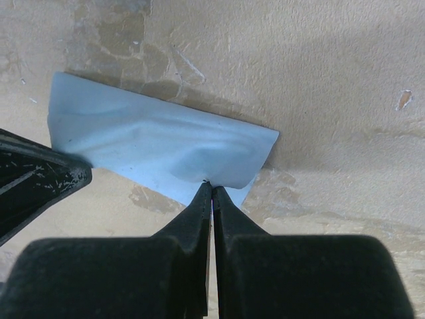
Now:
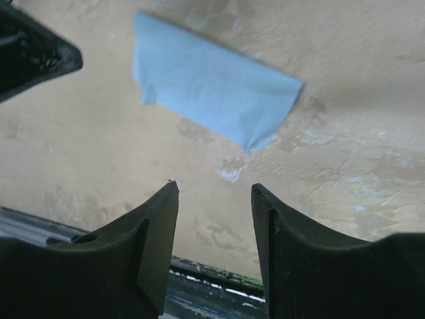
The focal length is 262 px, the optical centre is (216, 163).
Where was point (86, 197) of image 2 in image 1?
hidden
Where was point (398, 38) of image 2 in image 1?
[372, 111]
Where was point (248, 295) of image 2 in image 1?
out of view
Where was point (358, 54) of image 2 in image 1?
[329, 126]
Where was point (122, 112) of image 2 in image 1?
hidden
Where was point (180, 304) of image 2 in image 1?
out of view
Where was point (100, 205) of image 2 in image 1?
hidden
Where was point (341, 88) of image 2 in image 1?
[312, 161]
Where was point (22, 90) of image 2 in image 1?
moved
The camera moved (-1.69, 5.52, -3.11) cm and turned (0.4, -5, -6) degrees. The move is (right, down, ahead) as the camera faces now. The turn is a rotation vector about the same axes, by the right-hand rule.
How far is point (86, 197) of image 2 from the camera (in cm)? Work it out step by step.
In image 1: hidden, so can't triangulate
Depth by eye ≈ 37.1 cm
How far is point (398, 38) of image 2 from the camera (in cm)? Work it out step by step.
In image 1: (372, 111)
Lens distortion: small
Without the rotation = (372, 111) rotated by (-0.4, 5, 6) degrees = (409, 129)
Parallax in y = 129 - 38 = 91 px
Pixels from centre = 129 - 163 = -34 px
Depth = (focal length * move down - pixels from centre * move ahead) / parallax = (262 * 5.52 - (-34) * (-3.11)) / 91 = (1446.24 - 105.74) / 91 = 1340.5 / 91 = 14.7 cm
